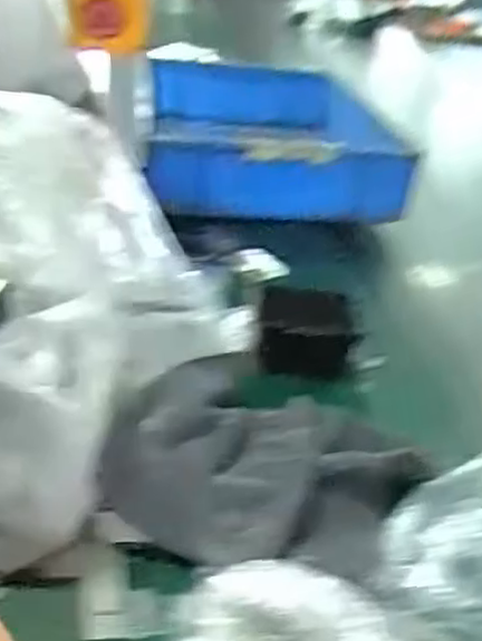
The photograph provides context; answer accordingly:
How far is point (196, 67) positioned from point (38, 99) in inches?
35.60

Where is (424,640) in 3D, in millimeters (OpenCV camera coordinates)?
(125, 218, 547)

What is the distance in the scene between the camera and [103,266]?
2.145 feet

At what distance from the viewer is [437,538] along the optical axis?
1.854 ft

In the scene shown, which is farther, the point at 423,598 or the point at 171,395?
the point at 171,395

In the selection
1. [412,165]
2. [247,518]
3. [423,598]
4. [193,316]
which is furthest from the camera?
[412,165]

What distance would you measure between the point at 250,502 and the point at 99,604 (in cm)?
14.0

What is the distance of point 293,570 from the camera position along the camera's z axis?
52.7cm

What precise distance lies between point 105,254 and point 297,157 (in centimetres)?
55.7

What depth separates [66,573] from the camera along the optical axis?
53.8 centimetres

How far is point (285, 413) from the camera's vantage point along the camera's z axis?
2.223 feet

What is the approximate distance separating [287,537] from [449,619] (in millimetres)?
123

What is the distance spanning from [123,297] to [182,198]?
0.554 metres

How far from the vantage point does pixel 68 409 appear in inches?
22.07

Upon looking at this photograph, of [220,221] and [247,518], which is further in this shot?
[220,221]

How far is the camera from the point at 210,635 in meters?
0.507

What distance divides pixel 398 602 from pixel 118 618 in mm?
189

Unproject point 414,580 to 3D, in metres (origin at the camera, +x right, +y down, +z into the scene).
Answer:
(0.119, 0.179, 0.553)

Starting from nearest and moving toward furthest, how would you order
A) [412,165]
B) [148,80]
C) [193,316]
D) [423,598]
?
[423,598], [193,316], [412,165], [148,80]

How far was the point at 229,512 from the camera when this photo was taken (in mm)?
605

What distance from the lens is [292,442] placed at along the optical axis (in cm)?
66.0

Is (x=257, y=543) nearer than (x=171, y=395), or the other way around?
(x=257, y=543)

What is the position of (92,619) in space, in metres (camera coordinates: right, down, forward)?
(-0.098, 0.197, 0.519)
